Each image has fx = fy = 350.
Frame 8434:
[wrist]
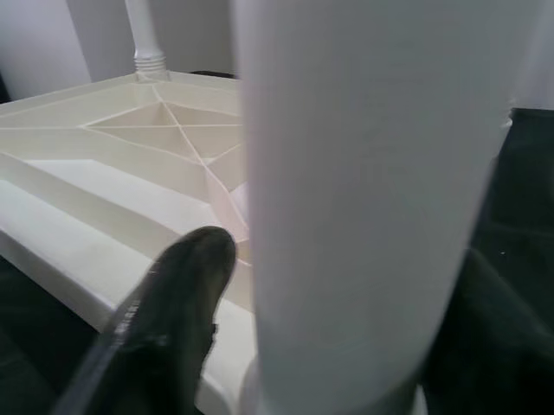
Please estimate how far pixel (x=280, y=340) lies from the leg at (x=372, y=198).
34 millimetres
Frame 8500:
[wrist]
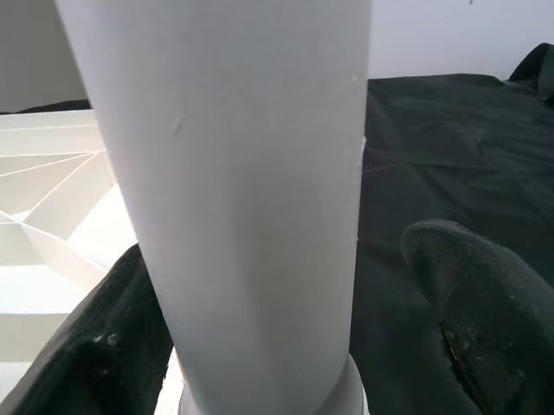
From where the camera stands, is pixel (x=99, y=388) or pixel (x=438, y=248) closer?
pixel (x=99, y=388)
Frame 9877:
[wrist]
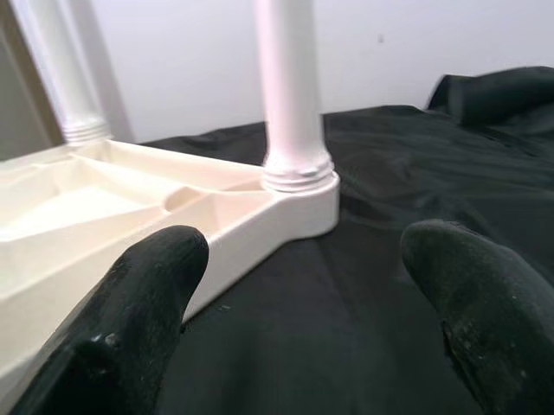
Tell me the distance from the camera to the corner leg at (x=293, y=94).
205 millimetres
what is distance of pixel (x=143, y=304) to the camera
64 millimetres
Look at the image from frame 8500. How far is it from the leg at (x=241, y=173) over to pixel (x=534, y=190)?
262 millimetres
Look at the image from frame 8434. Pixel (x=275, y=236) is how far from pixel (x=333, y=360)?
25 millimetres
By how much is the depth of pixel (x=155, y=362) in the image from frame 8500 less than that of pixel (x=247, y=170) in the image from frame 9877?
193 millimetres
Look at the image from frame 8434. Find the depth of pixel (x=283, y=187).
56 millimetres
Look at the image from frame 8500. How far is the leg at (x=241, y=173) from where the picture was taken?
49 millimetres
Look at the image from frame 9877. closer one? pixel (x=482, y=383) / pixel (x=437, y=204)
pixel (x=482, y=383)
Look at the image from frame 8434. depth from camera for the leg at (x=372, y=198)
53 millimetres
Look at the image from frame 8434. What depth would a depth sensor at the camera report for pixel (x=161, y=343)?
58 millimetres
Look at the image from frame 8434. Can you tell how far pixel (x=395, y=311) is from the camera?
58 millimetres
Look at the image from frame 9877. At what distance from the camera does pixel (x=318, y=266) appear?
207 millimetres
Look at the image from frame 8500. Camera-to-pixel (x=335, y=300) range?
65 millimetres
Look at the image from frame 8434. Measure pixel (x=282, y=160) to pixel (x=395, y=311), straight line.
31 millimetres
